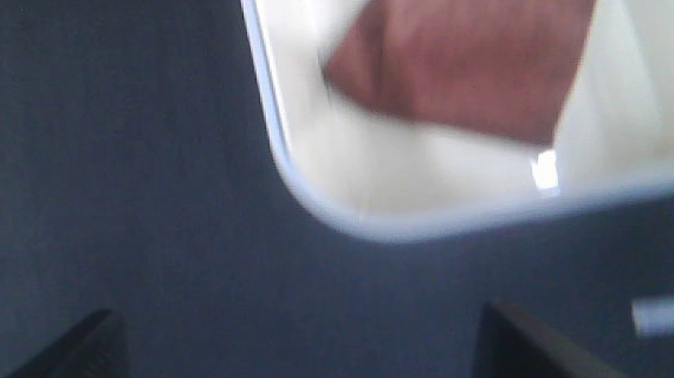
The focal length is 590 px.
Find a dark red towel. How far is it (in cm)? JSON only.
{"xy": [467, 41], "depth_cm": 40.1}
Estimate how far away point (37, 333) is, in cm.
46.1
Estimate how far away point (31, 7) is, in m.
0.50
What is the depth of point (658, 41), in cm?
39.5
